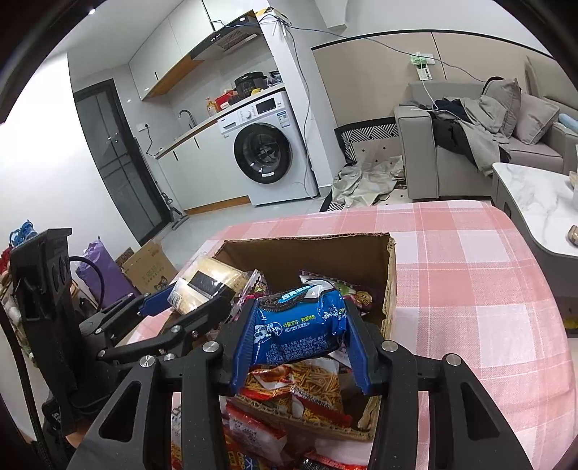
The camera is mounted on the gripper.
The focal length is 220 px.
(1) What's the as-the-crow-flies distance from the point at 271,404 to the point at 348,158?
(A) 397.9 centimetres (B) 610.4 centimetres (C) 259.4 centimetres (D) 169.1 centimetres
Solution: (C)
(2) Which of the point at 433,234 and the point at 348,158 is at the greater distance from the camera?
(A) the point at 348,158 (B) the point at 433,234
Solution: (A)
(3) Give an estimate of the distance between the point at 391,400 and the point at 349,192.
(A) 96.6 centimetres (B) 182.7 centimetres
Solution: (B)
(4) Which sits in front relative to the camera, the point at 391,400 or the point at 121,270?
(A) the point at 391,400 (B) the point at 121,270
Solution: (A)
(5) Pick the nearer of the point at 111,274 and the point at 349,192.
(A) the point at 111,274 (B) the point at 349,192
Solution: (A)
